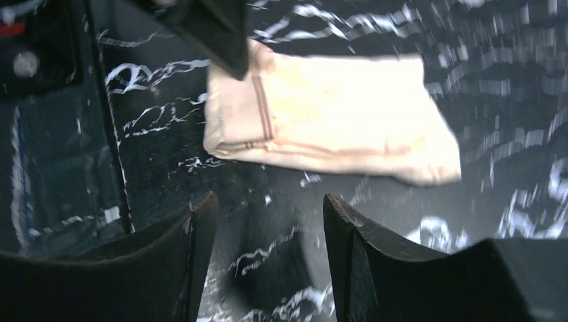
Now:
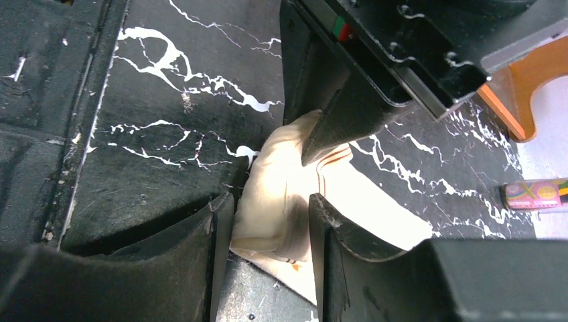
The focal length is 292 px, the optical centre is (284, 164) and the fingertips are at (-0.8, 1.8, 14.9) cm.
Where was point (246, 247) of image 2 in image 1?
[218, 149]
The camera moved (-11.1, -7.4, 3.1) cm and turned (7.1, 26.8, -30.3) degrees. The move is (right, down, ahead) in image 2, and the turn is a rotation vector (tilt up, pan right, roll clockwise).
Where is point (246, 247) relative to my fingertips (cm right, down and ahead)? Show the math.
Same point in image 1: (218, 149)
Lens distortion: small
Corrected for the turn = (218, 149) rotated by (-7.1, -26.8, 30.3) degrees = (65, 105)
Disparity in x = 65 - 246 = -181 px
Pixels from centre = 65 - 284 = -219 px
Depth = (focal length × move right - pixels from centre × move ahead) / disparity = (292 × (-11.1) - (-219) × 3.1) / (-181) = (-3241.2 - (-678.9)) / (-181) = -2562.3 / (-181) = 14.2 cm
Right of the camera = (x - centre x) × depth / focal length = (246 - 284) × 14.2 / 292 = -1.8 cm
Down from the camera = (y - centre y) × depth / focal length = (247 - 164) × 14.2 / 292 = 4.0 cm
From the fingertips = (right, down, depth) - fingertips = (-1.8, 4.0, 14.2) - (-0.8, 1.8, 14.9) = (-1.0, 2.2, -0.7) cm
Between the fingers? yes
